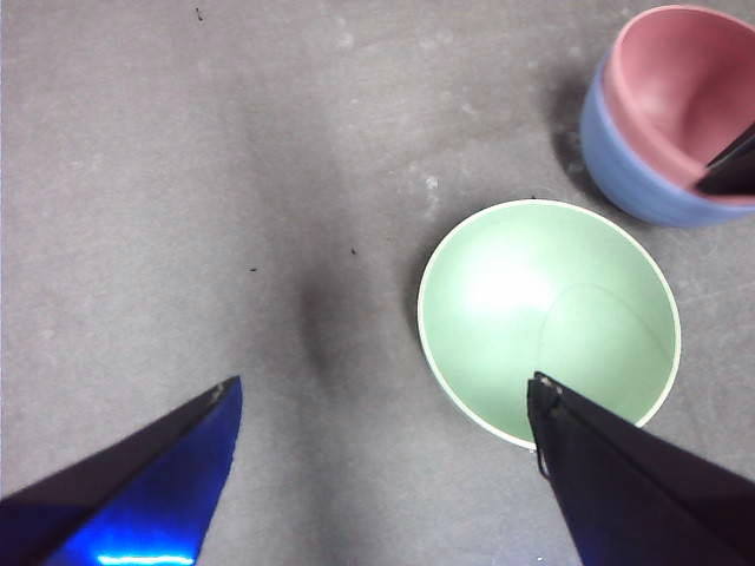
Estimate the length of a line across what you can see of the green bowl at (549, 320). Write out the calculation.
True span ≈ 14.8 cm
Edges: (423, 350), (670, 291)
Span in pixels = √((670 − 423)² + (350 − 291)²) = 254 px
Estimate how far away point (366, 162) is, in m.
0.431
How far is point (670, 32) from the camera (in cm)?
36.5
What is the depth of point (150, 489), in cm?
7.4
